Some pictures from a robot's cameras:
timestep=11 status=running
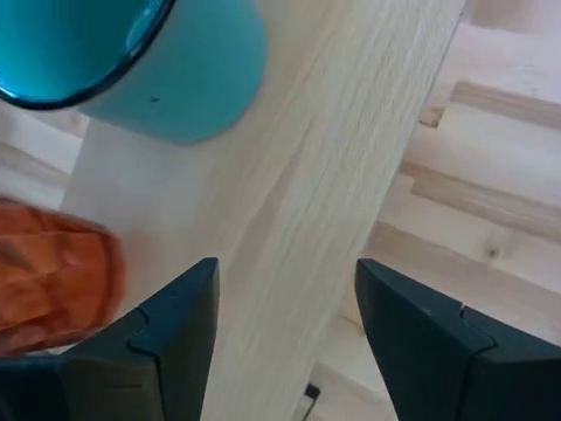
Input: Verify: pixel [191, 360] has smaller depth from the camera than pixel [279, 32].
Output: yes
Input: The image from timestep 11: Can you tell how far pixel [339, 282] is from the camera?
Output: I'd say 191 mm.
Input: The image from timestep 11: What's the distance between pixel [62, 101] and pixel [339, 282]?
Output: It comes to 143 mm.
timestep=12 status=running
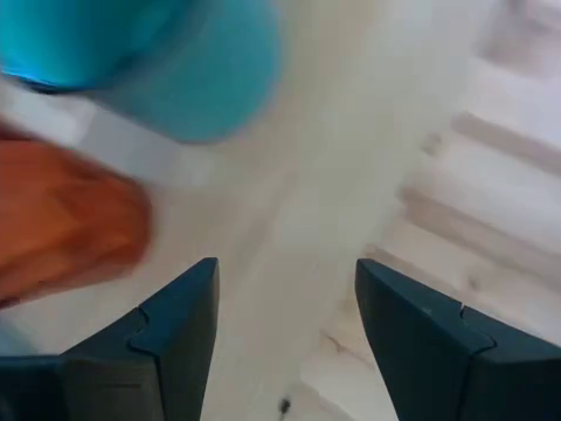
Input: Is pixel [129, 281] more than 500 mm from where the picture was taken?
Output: no
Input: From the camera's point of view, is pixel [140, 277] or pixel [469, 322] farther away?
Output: Pixel [140, 277] is further.
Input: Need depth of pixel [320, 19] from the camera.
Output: Somewhere near 207 mm.
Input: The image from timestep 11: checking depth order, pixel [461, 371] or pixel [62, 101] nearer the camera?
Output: It looks like pixel [461, 371] is nearer.
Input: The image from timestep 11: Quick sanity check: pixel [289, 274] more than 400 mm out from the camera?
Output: no
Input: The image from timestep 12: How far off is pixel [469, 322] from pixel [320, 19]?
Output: Estimated: 184 mm.
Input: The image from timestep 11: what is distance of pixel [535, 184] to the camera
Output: Pixel [535, 184] sits about 297 mm away.
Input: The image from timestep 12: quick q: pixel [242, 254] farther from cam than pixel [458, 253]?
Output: no
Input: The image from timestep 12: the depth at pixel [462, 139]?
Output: Pixel [462, 139] sits about 321 mm away.
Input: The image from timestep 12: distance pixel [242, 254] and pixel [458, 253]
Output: About 198 mm apart.
